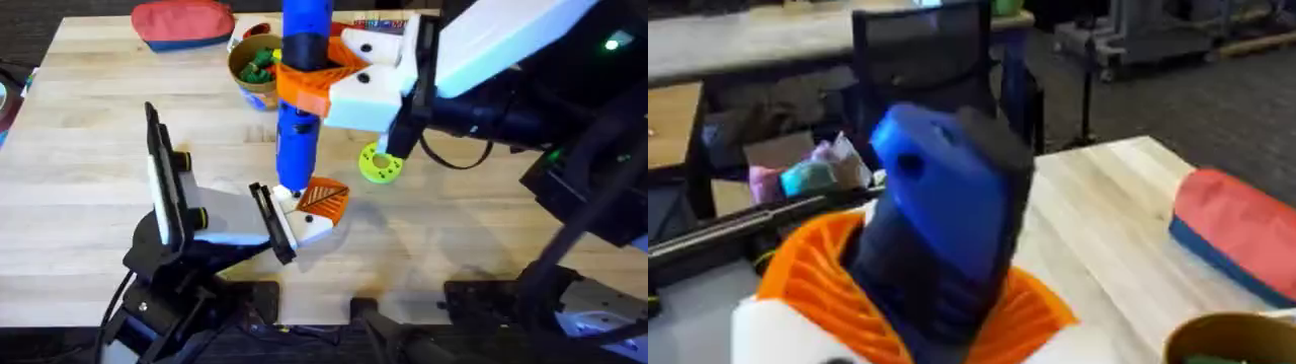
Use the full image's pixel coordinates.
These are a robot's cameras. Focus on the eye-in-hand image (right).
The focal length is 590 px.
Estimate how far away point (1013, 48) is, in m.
2.626
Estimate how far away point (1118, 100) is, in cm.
357.5
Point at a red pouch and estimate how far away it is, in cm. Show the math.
Pixel: (1260, 242)
Edge pixels: (1240, 282), (1289, 207)
Span in the image = √((1289 - 1240)² + (282 - 207)²) = 90 px
Real span ≈ 10.0 cm
Depth = focal length · real span / span in the image = 590 · 10.0 / 90 = 65.6 cm
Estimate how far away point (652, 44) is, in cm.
235.8
